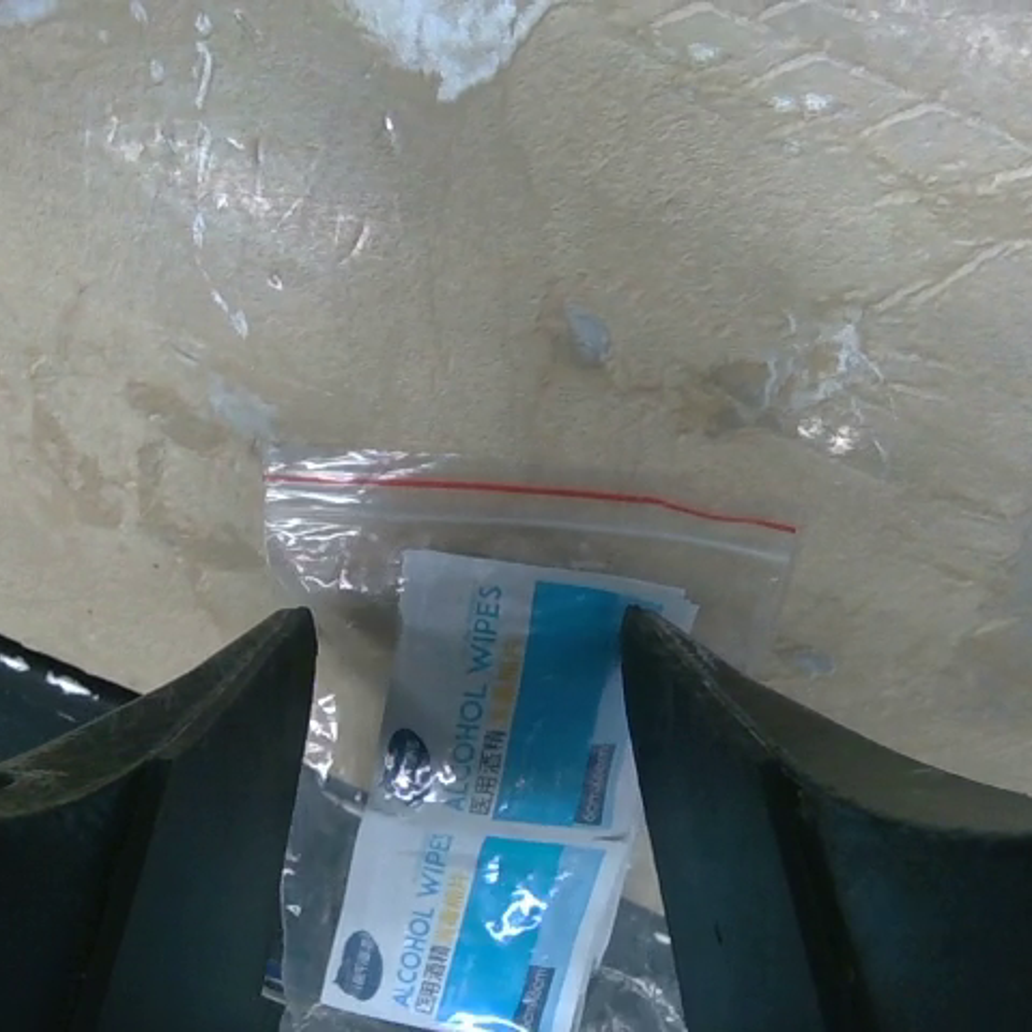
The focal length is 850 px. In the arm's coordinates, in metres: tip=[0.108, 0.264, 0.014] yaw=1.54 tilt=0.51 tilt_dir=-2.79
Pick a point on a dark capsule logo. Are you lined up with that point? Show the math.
Dark capsule logo: pixel (405, 757)
Where the gripper would land: (465, 631)
Error right in the image ≈ -0.010 m
Error up in the image ≈ -0.024 m
Image right, in the arm's axes = (cos(yaw), sin(yaw)) = (cos(1.54), sin(1.54)) = (0.031, 1.000)
Image up, in the arm's axes = (-sin(yaw), cos(yaw)) = (-1.000, 0.031)
Move = error right × image right + error up × image up = -0.010 × (0.031, 1.000) + (-0.024) × (-1.000, 0.031) = (0.024, -0.011) m
Goal = tip + move = (0.108, 0.264) + (0.024, -0.011) = (0.132, 0.253) m
Length of the move = √(0.024² + (-0.011)²) = 0.026 m
Lined up (within 0.02 m)? 0.026 ≥ 0.02, so no
